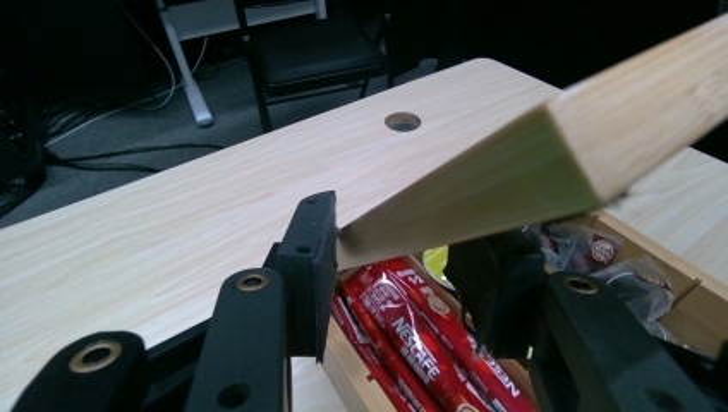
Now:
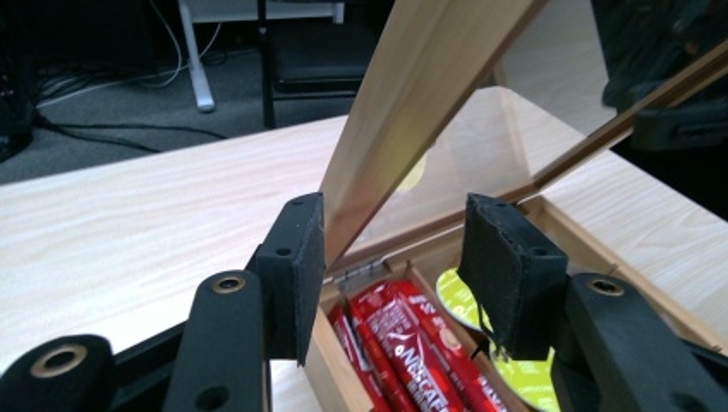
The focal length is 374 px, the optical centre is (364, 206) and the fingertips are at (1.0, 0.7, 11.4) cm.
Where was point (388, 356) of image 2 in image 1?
[381, 326]
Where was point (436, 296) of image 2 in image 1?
[424, 267]
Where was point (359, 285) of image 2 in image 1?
[353, 268]
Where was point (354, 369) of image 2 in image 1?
[352, 344]
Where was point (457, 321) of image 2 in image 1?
[444, 288]
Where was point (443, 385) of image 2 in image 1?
[433, 346]
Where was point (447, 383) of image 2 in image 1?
[436, 344]
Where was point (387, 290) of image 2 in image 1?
[377, 268]
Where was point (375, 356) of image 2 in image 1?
[370, 328]
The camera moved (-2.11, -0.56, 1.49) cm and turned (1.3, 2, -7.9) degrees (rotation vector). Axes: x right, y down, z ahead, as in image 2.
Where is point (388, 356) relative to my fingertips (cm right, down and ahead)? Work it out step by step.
In image 1: (381, 326)
Lens distortion: small
With the camera's turn undone = (381, 326) rotated by (-1.3, -2, 7.9) degrees = (351, 336)
Disparity in x = 351 − 388 = -37 px
Pixels from centre = 351 − 364 = -13 px
Depth = (focal length × move right − pixels from centre × move ahead) / disparity = (374 × (-2.11) − (-13) × 1.49) / (-37) = (-789.14 − (-19.37)) / (-37) = -769.77 / (-37) = 20.8 cm
Right of the camera = (x − centre x) × depth / focal length = (388 − 364) × 20.8 / 374 = 1.3 cm
Down from the camera = (y − centre y) × depth / focal length = (356 − 206) × 20.8 / 374 = 8.3 cm
Offset = (right, down, depth) − fingertips = (1.3, 8.3, 20.8) − (1.0, 0.7, 11.4) = (0.3, 7.6, 9.4) cm
Would the fingertips close on that exact spot? no
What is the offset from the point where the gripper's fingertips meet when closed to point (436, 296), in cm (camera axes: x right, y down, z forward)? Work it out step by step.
In image 1: (424, 267)
Lens distortion: small
With the camera's turn undone = (424, 267) rotated by (-1.3, -2, 7.9) degrees = (401, 282)
Disparity in x = 401 − 436 = -35 px
Pixels from centre = 401 − 364 = 37 px
Depth = (focal length × move right − pixels from centre × move ahead) / disparity = (374 × (-2.11) − 37 × 1.49) / (-35) = (-789.14 − 55.13) / (-35) = -844.27 / (-35) = 24.1 cm
Right of the camera = (x − centre x) × depth / focal length = (436 − 364) × 24.1 / 374 = 4.6 cm
Down from the camera = (y − centre y) × depth / focal length = (296 − 206) × 24.1 / 374 = 5.8 cm
Offset = (right, down, depth) − fingertips = (4.6, 5.8, 24.1) − (1.0, 0.7, 11.4) = (3.6, 5.1, 12.7) cm
Would the fingertips close on that exact spot? no
